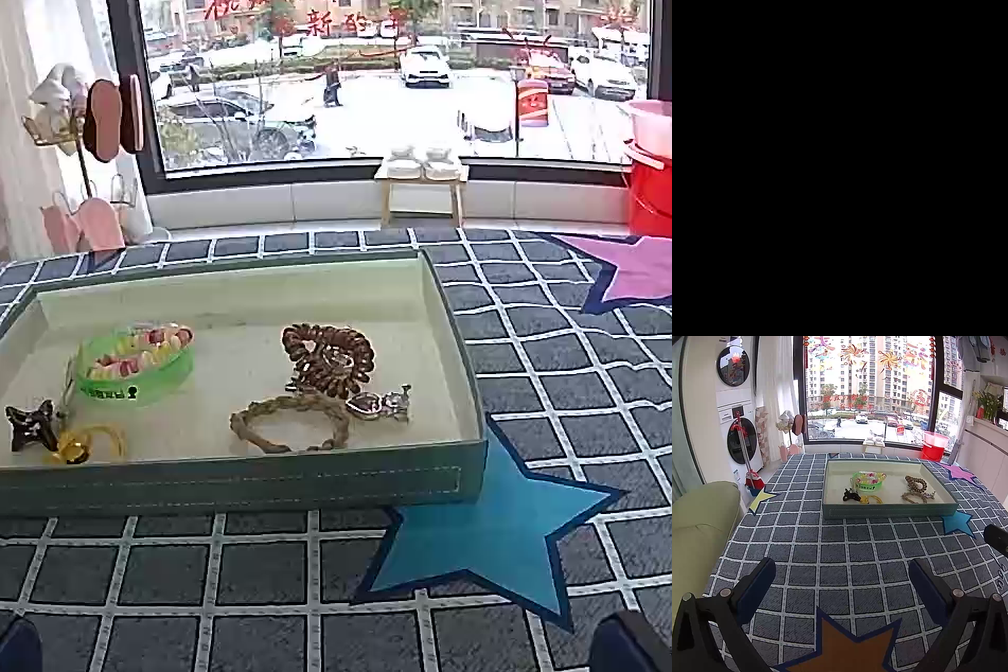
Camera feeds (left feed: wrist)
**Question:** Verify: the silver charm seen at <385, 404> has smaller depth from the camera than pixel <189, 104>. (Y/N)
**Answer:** Y.

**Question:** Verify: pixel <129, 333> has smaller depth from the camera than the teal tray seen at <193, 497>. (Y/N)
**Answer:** N.

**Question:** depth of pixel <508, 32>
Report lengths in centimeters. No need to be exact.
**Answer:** 192 cm.

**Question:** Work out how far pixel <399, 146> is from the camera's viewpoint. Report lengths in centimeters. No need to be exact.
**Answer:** 198 cm.

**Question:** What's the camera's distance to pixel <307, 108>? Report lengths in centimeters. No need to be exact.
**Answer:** 212 cm.

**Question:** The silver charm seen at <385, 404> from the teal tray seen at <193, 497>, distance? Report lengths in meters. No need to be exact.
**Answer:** 0.12 m.

